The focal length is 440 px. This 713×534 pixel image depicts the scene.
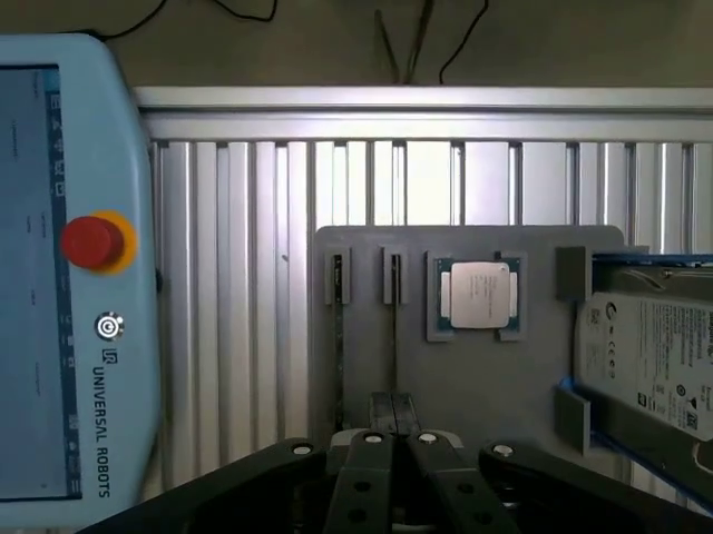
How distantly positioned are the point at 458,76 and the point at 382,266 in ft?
3.200

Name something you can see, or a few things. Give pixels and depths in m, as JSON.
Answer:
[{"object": "processor", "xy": [479, 294], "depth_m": 0.278}, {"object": "control tablet", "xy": [67, 279], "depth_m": 0.260}, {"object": "ram stick", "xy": [396, 335], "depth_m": 0.286}, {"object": "red stop button", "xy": [93, 240], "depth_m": 0.236}, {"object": "hard drive", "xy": [652, 356], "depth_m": 0.214}, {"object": "grey holder", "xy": [468, 389], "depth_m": 0.293}]

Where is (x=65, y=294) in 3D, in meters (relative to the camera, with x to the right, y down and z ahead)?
(-0.175, 0.013, 0.261)

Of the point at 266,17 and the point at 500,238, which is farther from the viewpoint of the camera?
the point at 266,17

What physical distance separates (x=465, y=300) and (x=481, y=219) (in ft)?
0.195

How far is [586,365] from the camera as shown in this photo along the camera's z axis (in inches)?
10.71

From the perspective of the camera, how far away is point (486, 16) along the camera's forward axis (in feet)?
3.608

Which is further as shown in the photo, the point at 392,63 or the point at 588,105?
the point at 392,63

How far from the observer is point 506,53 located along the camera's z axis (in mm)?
1100

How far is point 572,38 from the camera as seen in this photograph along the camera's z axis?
43.42 inches

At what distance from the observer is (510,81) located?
1.101 m

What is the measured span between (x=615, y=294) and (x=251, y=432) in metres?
0.245

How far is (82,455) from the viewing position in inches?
10.25

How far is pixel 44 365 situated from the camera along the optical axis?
0.264 meters

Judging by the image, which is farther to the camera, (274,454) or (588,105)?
(588,105)

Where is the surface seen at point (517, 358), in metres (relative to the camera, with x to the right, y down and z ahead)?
(0.108, 0.058, 0.293)

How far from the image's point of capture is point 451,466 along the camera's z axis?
92 mm

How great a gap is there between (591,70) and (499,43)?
0.244 m
